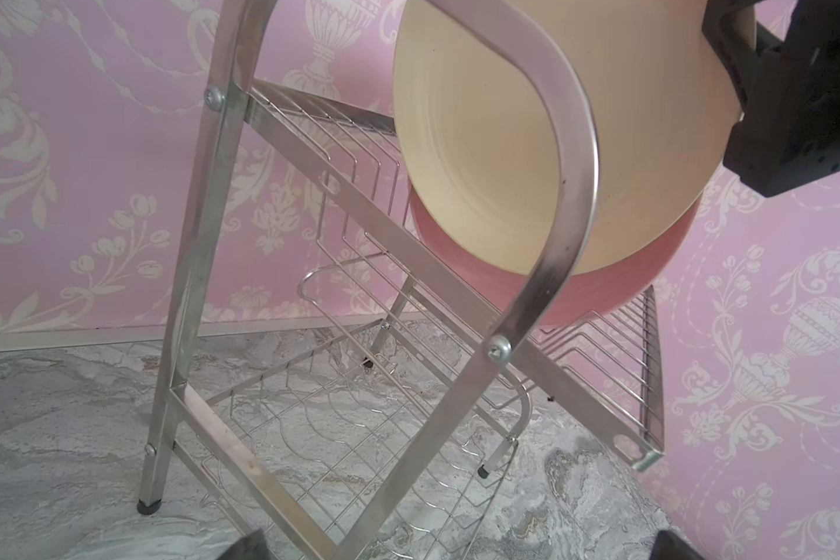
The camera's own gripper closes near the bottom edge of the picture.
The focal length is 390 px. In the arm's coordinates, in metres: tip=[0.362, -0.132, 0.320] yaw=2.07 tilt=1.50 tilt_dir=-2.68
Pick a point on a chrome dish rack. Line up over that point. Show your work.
Chrome dish rack: pixel (569, 136)
Where the gripper would land: below the image
Offset right in the image ≈ -0.009 m
Offset up in the image ≈ 0.075 m
Image right, in the arm's axes = (cos(yaw), sin(yaw)) = (cos(2.07), sin(2.07)) = (-0.479, 0.878)
Image up, in the arm's axes = (-sin(yaw), cos(yaw)) = (-0.878, -0.479)
Move = offset right · image right + offset up · image up = -0.009 · (-0.479, 0.878) + 0.075 · (-0.878, -0.479) = (-0.062, -0.044) m
New position = tip + move = (0.362, -0.132) + (-0.062, -0.044) = (0.300, -0.176) m
Distance to move = √((-0.062)² + (-0.044)²) = 0.076 m
Already lined up (within 0.02 m)? 0.076 ≥ 0.02, so no
